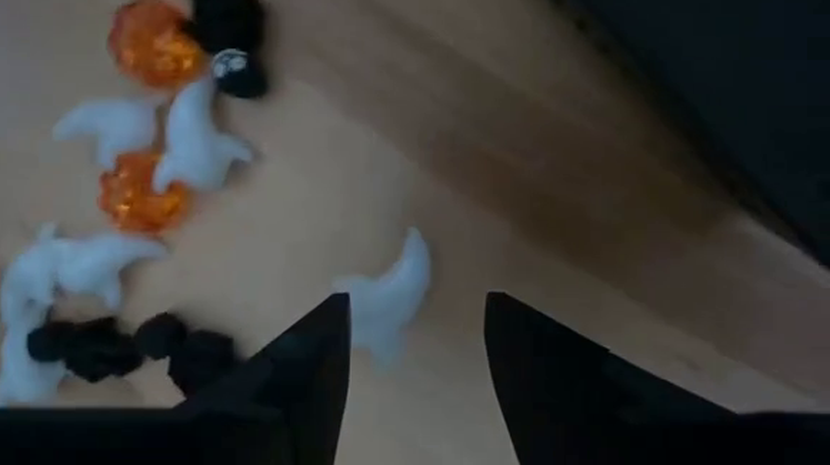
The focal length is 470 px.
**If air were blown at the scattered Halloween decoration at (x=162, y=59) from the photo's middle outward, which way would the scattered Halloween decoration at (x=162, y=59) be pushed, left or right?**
left

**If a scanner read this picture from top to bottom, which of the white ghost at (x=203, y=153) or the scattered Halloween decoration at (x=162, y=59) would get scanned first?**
the scattered Halloween decoration

